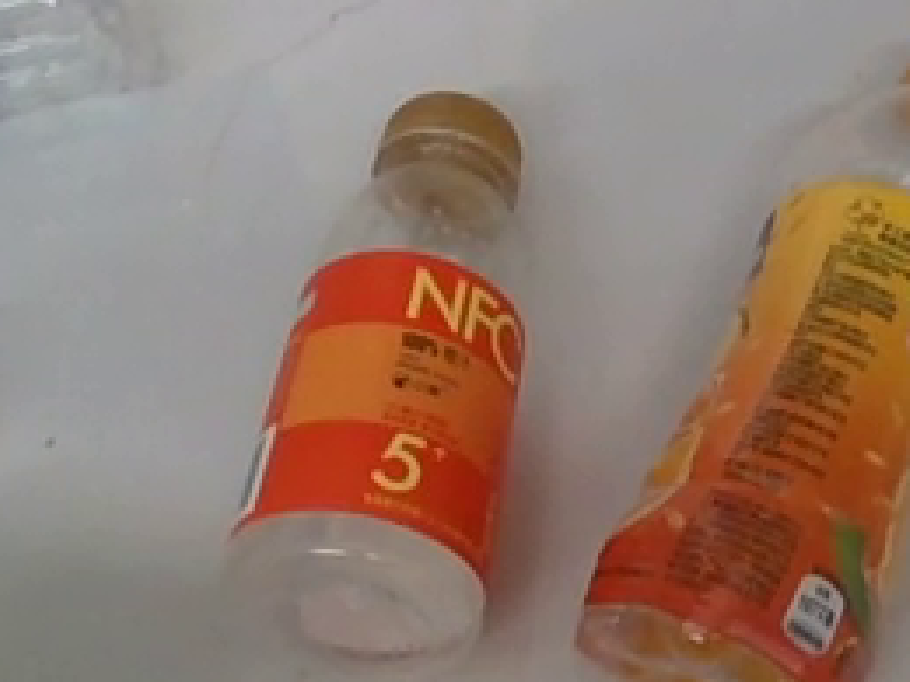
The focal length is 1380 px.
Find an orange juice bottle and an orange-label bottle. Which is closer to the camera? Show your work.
Orange juice bottle: pixel (740, 585), depth ≈ 27.5 cm
Orange-label bottle: pixel (404, 358), depth ≈ 31.2 cm
Comparison: 27.5 < 31.2
Answer: orange juice bottle
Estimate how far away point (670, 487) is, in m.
0.29
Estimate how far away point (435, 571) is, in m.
0.29
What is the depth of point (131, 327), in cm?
39.4
